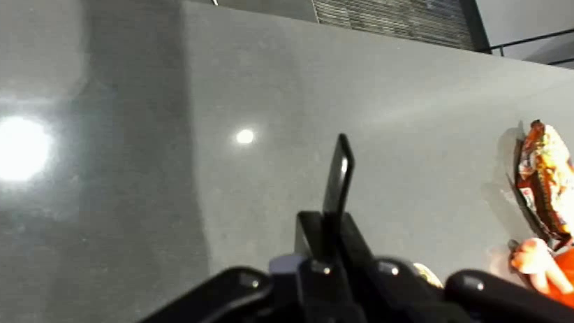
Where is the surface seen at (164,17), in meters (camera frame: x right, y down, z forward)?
(-0.085, -0.099, 0.354)

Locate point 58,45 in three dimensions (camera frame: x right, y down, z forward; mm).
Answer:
(-131, -67, 287)

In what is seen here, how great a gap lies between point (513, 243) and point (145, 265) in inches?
21.69

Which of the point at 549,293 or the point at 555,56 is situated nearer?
the point at 549,293

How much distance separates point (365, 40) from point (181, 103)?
10.76 inches

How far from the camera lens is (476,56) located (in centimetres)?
78.1

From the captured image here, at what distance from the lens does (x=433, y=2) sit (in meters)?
3.43

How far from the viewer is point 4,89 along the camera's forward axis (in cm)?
25.6

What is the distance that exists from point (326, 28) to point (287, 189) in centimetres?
18.6

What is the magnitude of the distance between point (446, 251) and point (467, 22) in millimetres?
3339

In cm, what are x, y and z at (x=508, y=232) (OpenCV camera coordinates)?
(28.1, 9.2, 68.6)

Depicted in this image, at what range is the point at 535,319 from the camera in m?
0.11

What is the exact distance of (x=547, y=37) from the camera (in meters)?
3.15

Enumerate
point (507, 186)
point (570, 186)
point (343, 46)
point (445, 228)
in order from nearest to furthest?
point (343, 46)
point (445, 228)
point (507, 186)
point (570, 186)

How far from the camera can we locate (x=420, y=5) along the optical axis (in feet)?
10.69

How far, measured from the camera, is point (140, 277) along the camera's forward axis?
0.28m

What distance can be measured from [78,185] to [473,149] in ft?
1.75

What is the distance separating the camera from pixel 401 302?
112mm

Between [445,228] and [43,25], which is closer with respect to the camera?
[43,25]

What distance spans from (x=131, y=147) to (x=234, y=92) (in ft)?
0.35

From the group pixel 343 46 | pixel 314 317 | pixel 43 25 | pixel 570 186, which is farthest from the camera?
pixel 570 186

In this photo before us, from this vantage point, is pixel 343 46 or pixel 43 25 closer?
pixel 43 25

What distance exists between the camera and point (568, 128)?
1028 millimetres
